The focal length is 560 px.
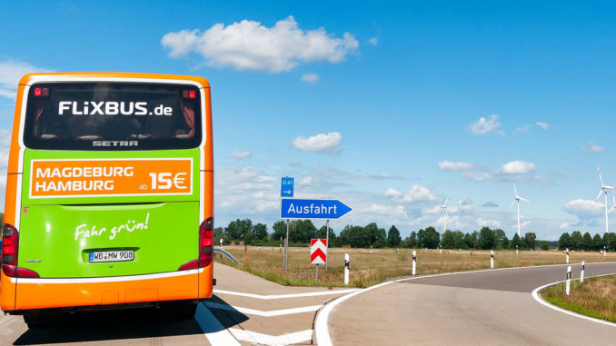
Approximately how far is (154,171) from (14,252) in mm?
2048

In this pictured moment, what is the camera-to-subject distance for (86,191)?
24.6ft

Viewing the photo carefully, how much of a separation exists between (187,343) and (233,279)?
33.0 feet

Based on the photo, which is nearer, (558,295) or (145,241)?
(145,241)

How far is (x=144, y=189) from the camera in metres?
7.72

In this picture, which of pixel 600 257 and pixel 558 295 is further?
pixel 600 257

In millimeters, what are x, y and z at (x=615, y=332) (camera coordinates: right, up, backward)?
(4983, -2591, -9078)

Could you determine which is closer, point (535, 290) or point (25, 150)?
point (25, 150)

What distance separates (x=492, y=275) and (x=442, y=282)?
5.46m

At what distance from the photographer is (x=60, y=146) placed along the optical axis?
24.9ft

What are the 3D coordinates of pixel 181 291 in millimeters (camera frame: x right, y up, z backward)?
(-1755, -1635, -7758)

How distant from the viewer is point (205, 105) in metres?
8.32

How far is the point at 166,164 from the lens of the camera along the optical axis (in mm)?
7816

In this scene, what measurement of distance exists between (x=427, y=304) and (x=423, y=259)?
28.8 m

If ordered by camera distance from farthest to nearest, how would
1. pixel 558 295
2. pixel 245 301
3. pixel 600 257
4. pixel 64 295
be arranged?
pixel 600 257, pixel 558 295, pixel 245 301, pixel 64 295

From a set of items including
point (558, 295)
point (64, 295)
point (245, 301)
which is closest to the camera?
point (64, 295)

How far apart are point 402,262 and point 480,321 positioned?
23.3m

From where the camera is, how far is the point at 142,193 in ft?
25.3

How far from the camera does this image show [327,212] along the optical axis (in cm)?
1859

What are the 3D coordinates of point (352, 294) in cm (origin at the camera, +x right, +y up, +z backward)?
(108, -293, -1348)

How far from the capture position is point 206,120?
8.23 meters

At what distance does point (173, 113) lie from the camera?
26.9ft

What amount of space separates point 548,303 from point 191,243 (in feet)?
31.3
